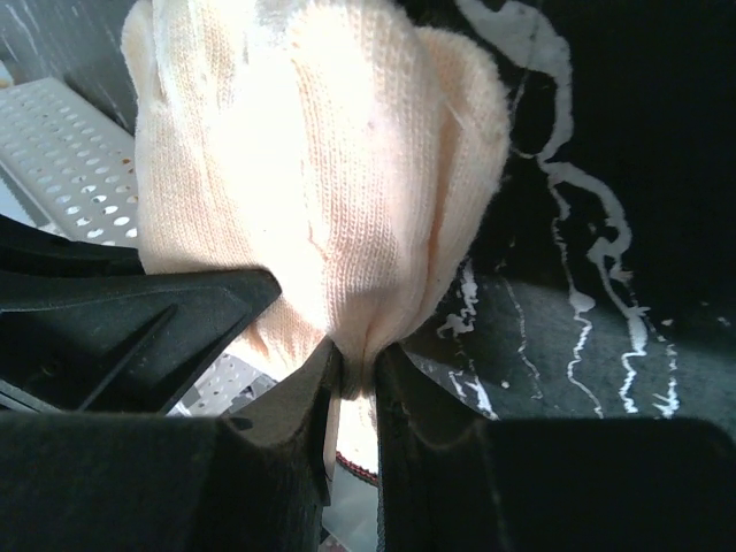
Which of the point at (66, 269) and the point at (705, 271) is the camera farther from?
the point at (66, 269)
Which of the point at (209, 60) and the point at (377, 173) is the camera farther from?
the point at (209, 60)
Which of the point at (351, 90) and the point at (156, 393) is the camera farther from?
the point at (156, 393)
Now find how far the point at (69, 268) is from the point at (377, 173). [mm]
124 millimetres
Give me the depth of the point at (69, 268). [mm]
161 millimetres
